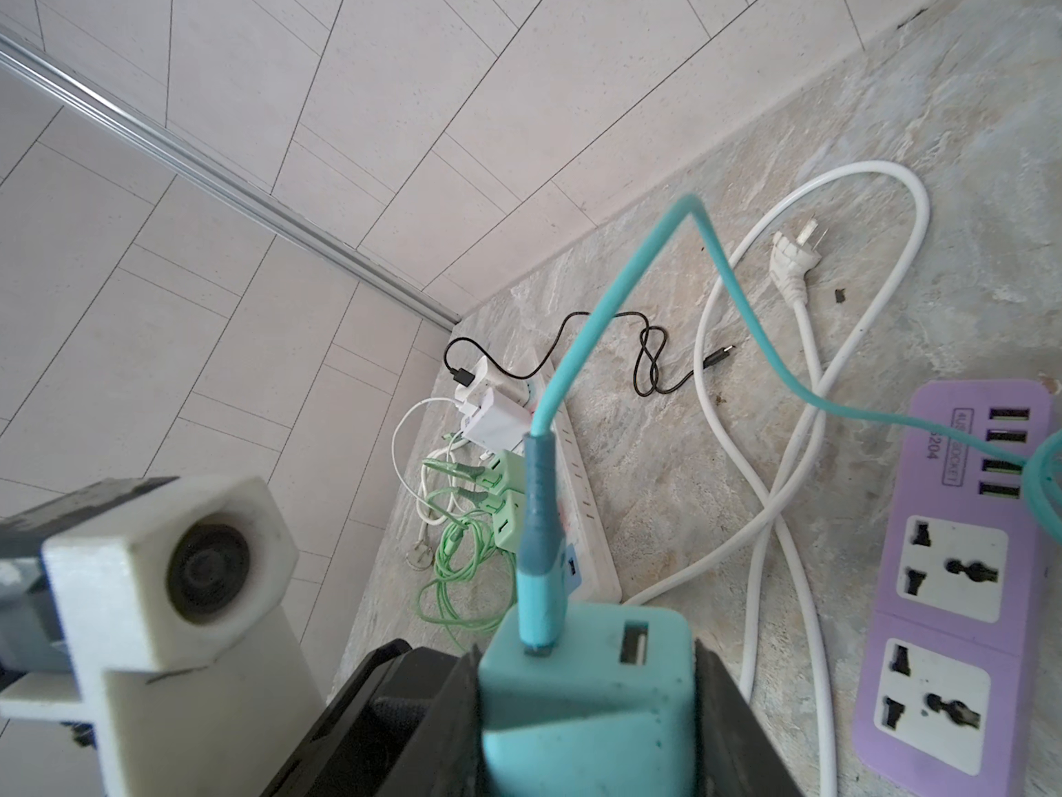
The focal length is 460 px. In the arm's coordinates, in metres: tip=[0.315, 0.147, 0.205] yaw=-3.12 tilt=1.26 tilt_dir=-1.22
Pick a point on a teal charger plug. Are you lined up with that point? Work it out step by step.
Teal charger plug: pixel (586, 712)
Going straight down, the gripper lands at: (586, 682)
Offset right in the picture ≈ 0.012 m
Offset up in the picture ≈ -0.006 m
Picture right, in the arm's axes = (cos(yaw), sin(yaw)) = (cos(-3.12), sin(-3.12)) = (-1.000, -0.022)
Picture up, in the arm's axes = (-sin(yaw), cos(yaw)) = (0.022, -1.000)
Move = offset right * picture right + offset up * picture up = 0.012 * (-1.000, -0.022) + (-0.006) * (0.022, -1.000) = (-0.012, 0.006) m
New position = tip + move = (0.315, 0.147) + (-0.012, 0.006) = (0.303, 0.153) m
Distance to move = sqrt((-0.012)^2 + 0.006^2) = 0.013 m
Lined up (within 0.02 m)? 0.013 < 0.02, so yes
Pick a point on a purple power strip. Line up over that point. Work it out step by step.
Purple power strip: pixel (954, 629)
Going straight down, the gripper lands at: (586, 682)
Offset right in the picture ≈ 0.041 m
Offset up in the picture ≈ 0.030 m
Picture right, in the arm's axes = (cos(yaw), sin(yaw)) = (cos(-3.12), sin(-3.12)) = (-1.000, -0.022)
Picture up, in the arm's axes = (-sin(yaw), cos(yaw)) = (0.022, -1.000)
Move = offset right * picture right + offset up * picture up = 0.041 * (-1.000, -0.022) + 0.030 * (0.022, -1.000) = (-0.040, -0.031) m
New position = tip + move = (0.315, 0.147) + (-0.040, -0.031) = (0.275, 0.116) m
Distance to move = sqrt((-0.040)^2 + (-0.031)^2) = 0.051 m
Lined up before the move (within 0.02 m)? 0.051 >= 0.02, so no
